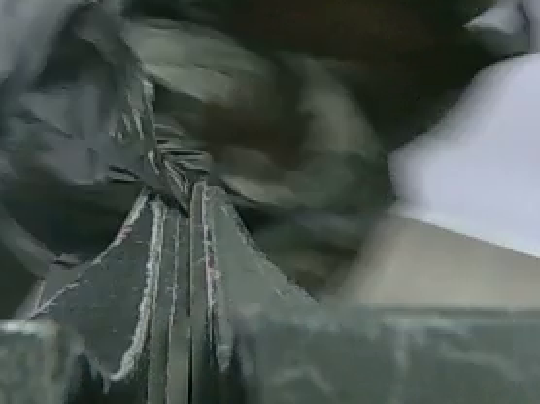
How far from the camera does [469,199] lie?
0.935 meters

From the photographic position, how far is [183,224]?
0.119 metres

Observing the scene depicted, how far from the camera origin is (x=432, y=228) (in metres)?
0.902

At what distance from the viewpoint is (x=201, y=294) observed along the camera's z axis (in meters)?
0.092

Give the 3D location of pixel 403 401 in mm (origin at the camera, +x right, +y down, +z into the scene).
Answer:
(6, 8, 34)

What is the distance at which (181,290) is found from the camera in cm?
9.3

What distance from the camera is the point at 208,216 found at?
121 millimetres

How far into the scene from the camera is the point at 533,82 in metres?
0.798

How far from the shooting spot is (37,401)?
0.033 metres

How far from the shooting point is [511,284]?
83.6cm
